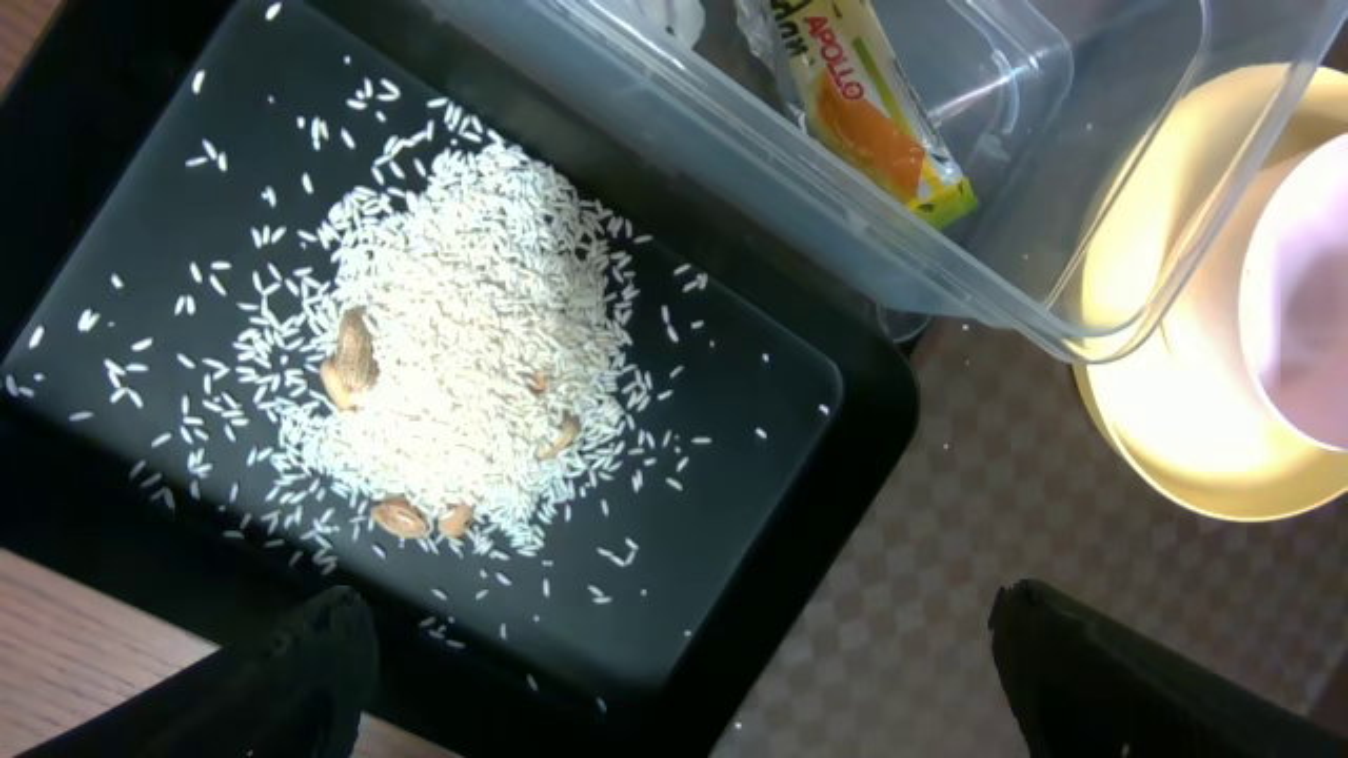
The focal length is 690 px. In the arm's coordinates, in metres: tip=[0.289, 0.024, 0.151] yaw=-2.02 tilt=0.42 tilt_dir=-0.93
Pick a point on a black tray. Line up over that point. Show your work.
Black tray: pixel (110, 70)
Where the gripper would land: (586, 435)
Error right in the image: about -0.141 m
Error up in the image: about 0.113 m
Image right, in the arm's axes = (cos(yaw), sin(yaw)) = (cos(-2.02), sin(-2.02)) = (-0.434, -0.901)
Image up, in the arm's axes = (-sin(yaw), cos(yaw)) = (0.901, -0.434)
Move = error right * image right + error up * image up = -0.141 * (-0.434, -0.901) + 0.113 * (0.901, -0.434) = (0.163, 0.078) m
Target = tip + move = (0.289, 0.024) + (0.163, 0.078) = (0.452, 0.102) m
Length of the move = sqrt(0.163^2 + 0.078^2) = 0.181 m
Lined up already (within 0.02 m)? 0.181 >= 0.02, so no
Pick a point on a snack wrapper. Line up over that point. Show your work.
Snack wrapper: pixel (839, 72)
Where the gripper would land: (586, 435)
Error right in the image: about 0.086 m
Error up in the image: about 0.130 m
Image right, in the arm's axes = (cos(yaw), sin(yaw)) = (cos(-2.02), sin(-2.02)) = (-0.434, -0.901)
Image up, in the arm's axes = (-sin(yaw), cos(yaw)) = (0.901, -0.434)
Move = error right * image right + error up * image up = 0.086 * (-0.434, -0.901) + 0.130 * (0.901, -0.434) = (0.080, -0.134) m
Target = tip + move = (0.289, 0.024) + (0.080, -0.134) = (0.369, -0.110) m
Length of the move = sqrt(0.080^2 + (-0.134)^2) = 0.156 m
Lined up already (within 0.02 m)? 0.156 >= 0.02, so no
